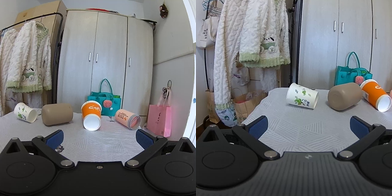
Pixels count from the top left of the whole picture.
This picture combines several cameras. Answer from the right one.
Along the camera's viewing axis, the spot at pixel (x=310, y=162) is 56 millimetres out.
Along the camera's viewing axis, the grey patterned tabletop seen at (x=306, y=128) is 271 millimetres out.
Along the camera's viewing axis, the round tan plastic cup seen at (x=344, y=96) is 330 millimetres out.
Along the camera's viewing axis, the spot at pixel (x=267, y=110) is 348 millimetres out.
Along the camera's viewing axis, the spot at pixel (x=374, y=72) is 1041 millimetres out.
